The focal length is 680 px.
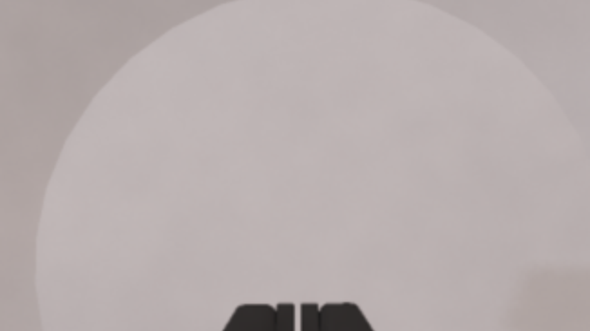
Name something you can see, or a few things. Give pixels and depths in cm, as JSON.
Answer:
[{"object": "plate", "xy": [319, 123], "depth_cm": 11.7}]

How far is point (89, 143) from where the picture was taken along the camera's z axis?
117 millimetres

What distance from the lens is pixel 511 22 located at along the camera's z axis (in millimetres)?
113

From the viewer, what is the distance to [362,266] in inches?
4.75

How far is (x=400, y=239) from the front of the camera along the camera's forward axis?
12.0 cm

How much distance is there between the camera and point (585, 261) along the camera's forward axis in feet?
0.395

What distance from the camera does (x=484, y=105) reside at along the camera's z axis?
0.116 meters

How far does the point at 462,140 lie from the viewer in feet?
0.385

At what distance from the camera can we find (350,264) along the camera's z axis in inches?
4.74
